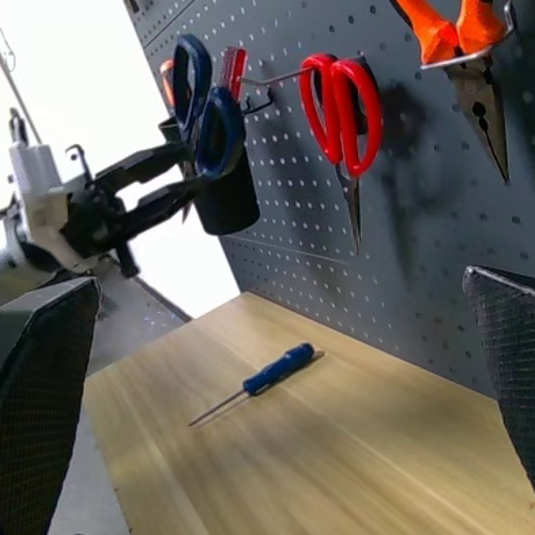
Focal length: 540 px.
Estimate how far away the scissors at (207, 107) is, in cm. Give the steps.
Actual size ≈ 11.8 cm
Edge pixels: (198, 39), (217, 178)
Apparent size = √((217 - 198)² + (178 - 39)²) = 140 px
Depth = focal length · actual size / apparent size = 540 · 11.8 / 140 = 45.5 cm
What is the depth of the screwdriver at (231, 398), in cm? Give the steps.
Actual size ≈ 15.8 cm
Edge pixels: (188, 425), (312, 349)
Apparent size = √((312 - 188)² + (425 - 349)²) = 145 px
Depth = focal length · actual size / apparent size = 540 · 15.8 / 145 = 58.8 cm
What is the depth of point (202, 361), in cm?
70.6
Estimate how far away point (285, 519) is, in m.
0.402
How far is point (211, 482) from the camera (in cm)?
47.8
